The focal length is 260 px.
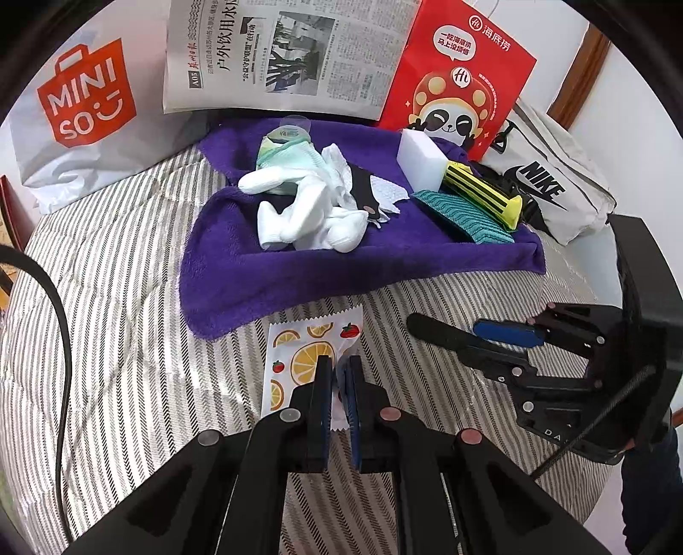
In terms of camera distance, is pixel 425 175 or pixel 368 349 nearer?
pixel 368 349

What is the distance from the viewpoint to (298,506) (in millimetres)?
103

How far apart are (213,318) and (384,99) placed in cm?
32.0

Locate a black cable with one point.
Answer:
[66, 341]

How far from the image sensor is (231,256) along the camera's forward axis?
12.7 cm

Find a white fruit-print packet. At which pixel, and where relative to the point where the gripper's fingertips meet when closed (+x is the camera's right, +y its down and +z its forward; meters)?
(305, 359), offset (-0.016, -0.003, -0.002)

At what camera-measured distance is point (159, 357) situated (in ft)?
0.412

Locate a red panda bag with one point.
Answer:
(457, 81)

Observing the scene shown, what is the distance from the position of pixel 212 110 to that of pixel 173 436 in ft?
1.048

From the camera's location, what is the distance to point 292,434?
0.232ft

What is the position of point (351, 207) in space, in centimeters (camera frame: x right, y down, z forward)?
(1.1, -6.8, 19.4)

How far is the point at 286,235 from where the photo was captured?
14.0 cm

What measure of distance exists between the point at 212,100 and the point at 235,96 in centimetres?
3.0

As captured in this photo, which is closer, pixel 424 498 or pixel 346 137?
pixel 424 498

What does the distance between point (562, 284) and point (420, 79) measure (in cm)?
36.5

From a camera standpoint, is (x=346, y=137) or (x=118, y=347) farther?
(x=346, y=137)

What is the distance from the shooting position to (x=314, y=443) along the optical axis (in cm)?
6.7

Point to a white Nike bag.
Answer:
[551, 184]

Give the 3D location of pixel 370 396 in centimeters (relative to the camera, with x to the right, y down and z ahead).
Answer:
(1.2, 3.6, 8.9)

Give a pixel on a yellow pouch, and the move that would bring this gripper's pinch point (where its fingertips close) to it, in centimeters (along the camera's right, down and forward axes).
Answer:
(483, 192), offset (15.7, -14.6, 10.5)

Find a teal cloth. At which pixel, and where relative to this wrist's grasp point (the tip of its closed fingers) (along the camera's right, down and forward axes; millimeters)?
[461, 216], offset (111, -107, 78)

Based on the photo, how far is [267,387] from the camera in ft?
0.426

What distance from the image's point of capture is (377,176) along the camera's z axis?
273 millimetres
